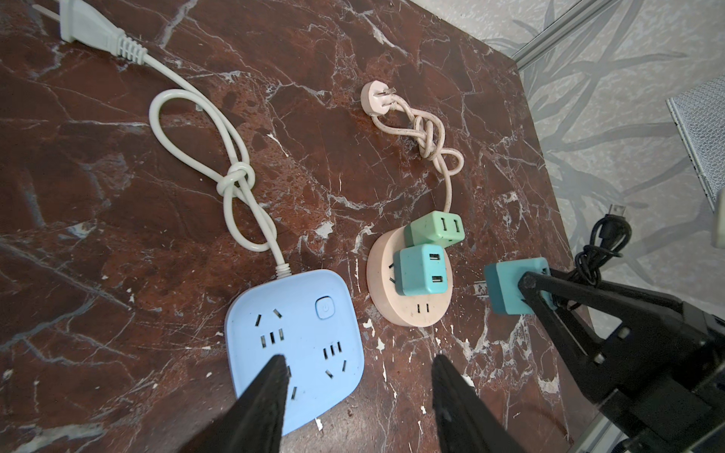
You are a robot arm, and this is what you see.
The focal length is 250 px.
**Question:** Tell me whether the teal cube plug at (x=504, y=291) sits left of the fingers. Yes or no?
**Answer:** no

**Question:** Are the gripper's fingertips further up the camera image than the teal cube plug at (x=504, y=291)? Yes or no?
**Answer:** no

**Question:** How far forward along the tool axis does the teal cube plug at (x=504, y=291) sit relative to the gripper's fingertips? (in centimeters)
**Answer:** 10.7 cm

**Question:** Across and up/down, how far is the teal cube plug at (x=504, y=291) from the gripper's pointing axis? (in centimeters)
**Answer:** right by 12.4 cm and down by 5.7 cm

